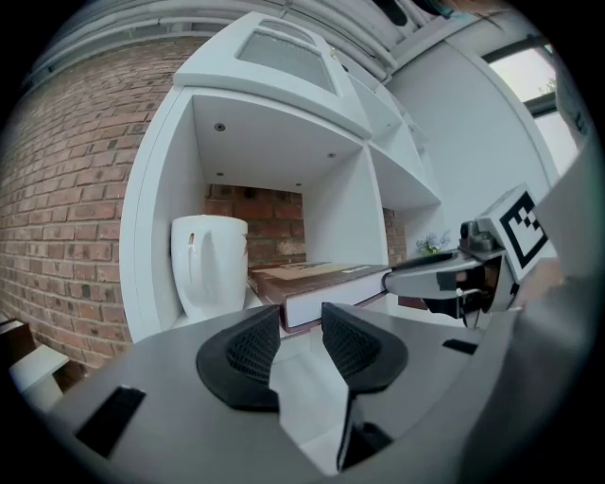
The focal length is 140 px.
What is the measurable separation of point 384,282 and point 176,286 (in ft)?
0.659

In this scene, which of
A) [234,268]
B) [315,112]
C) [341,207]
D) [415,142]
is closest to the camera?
[234,268]

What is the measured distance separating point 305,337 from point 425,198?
738 millimetres

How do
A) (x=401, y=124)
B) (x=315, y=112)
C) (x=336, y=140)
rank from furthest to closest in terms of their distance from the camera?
(x=401, y=124), (x=336, y=140), (x=315, y=112)

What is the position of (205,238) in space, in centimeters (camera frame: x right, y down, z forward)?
(-7.5, -0.1, 10.0)

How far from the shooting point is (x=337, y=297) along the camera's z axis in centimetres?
10.8

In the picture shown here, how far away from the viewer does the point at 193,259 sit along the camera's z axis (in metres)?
0.094

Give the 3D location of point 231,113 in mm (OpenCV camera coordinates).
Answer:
(-86, -154, 130)

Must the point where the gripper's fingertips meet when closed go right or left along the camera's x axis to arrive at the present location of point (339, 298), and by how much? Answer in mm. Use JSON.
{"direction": "right", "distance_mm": 23}

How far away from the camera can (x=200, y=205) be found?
24.8 cm

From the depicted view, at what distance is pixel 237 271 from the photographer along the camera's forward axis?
0.122 m

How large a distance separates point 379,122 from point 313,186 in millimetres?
473

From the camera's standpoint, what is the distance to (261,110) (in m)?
0.133

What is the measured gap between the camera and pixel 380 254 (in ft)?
0.640

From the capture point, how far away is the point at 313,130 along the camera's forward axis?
0.578ft

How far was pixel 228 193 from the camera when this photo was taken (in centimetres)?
38.1

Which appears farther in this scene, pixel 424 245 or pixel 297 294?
pixel 424 245

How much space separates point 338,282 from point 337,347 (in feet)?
0.161

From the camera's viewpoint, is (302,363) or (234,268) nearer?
(234,268)

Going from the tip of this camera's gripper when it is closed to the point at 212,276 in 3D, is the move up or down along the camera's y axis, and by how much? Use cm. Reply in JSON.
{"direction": "up", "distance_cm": 2.3}

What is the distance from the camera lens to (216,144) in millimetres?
175

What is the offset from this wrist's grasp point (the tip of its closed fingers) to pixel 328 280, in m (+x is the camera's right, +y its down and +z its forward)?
(0.015, -0.019, 0.008)

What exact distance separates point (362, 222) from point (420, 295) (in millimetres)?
143

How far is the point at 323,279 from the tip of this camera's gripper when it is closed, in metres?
0.024

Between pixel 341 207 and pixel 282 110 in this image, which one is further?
pixel 341 207

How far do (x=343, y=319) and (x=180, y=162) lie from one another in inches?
7.98

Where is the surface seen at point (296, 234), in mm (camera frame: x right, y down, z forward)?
(-18, -15, 473)
